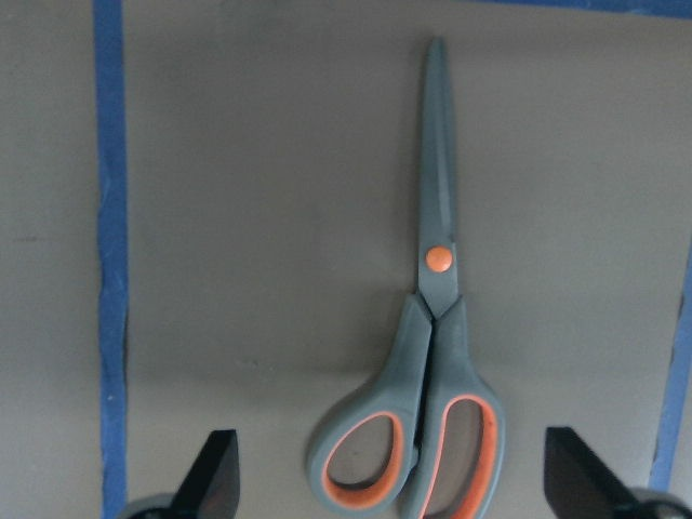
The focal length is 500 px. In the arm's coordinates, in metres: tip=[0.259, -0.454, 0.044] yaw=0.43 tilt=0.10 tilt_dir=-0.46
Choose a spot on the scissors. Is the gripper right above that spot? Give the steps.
Scissors: pixel (433, 356)
Going straight down, the gripper lands at: (373, 387)
Offset right in the picture ≈ 0.024 m
Offset up in the picture ≈ 0.012 m
Picture right, in the arm's axes = (cos(yaw), sin(yaw)) = (cos(0.43), sin(0.43)) = (0.909, 0.417)
Picture up, in the arm's axes = (-sin(yaw), cos(yaw)) = (-0.417, 0.909)
Move = offset right × picture right + offset up × picture up = 0.024 × (0.909, 0.417) + 0.012 × (-0.417, 0.909) = (0.017, 0.021) m
Target = tip + move = (0.259, -0.454) + (0.017, 0.021) = (0.276, -0.433) m
Distance to move = √(0.017² + 0.021²) = 0.027 m
Lined up (within 0.02 m)? 0.027 ≥ 0.02, so no
